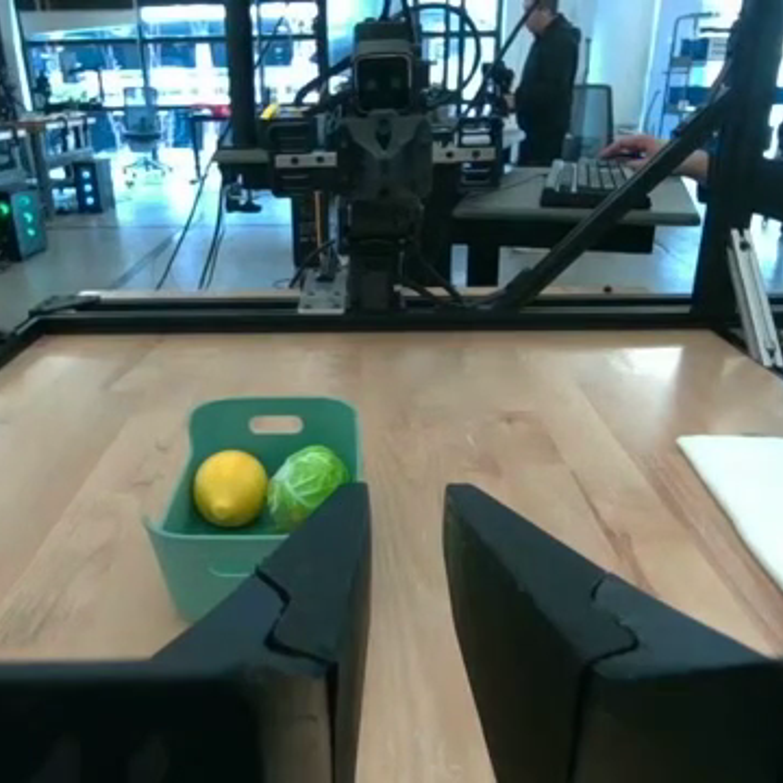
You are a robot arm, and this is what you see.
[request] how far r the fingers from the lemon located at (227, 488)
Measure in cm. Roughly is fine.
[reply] Distance from the fingertips to the lemon located at (227, 488): 29 cm.
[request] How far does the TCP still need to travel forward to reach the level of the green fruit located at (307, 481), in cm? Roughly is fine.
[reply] The along-axis distance from the fingertips to the green fruit located at (307, 481) works out to 24 cm.
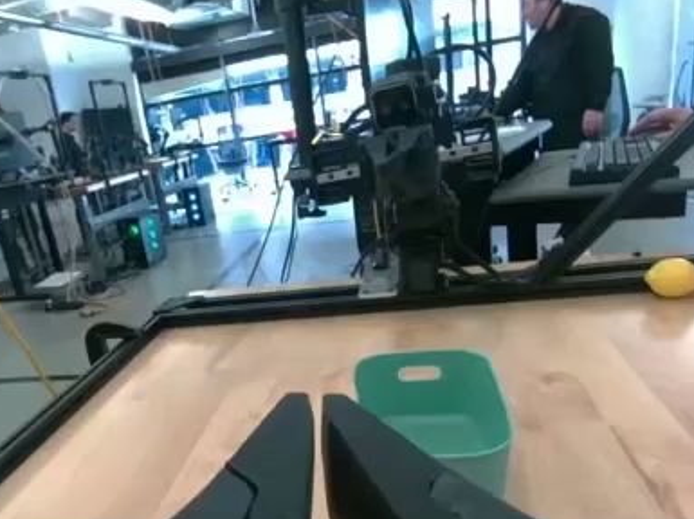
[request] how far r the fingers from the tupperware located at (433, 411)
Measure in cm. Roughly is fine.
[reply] Distance from the fingertips to the tupperware located at (433, 411): 38 cm.
